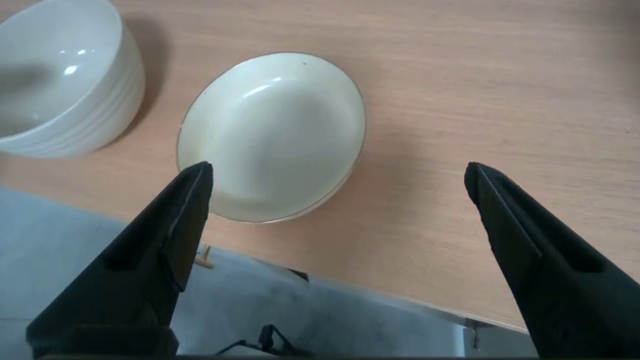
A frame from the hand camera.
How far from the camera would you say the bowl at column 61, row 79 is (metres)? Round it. Depth: 0.32 m.
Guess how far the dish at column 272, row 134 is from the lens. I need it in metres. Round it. That's 0.27 m.
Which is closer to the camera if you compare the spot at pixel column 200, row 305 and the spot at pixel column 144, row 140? Looks like the spot at pixel column 144, row 140.
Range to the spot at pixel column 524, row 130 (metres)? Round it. The depth is 0.23 m.
